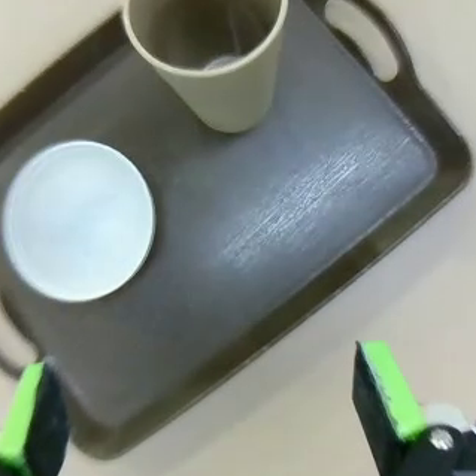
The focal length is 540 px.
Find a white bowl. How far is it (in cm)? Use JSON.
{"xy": [78, 203], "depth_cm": 43.9}
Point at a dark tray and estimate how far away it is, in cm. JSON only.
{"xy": [275, 214], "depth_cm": 42.3}
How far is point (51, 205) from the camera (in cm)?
44.0
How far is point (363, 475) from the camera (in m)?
0.377
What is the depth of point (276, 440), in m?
0.386
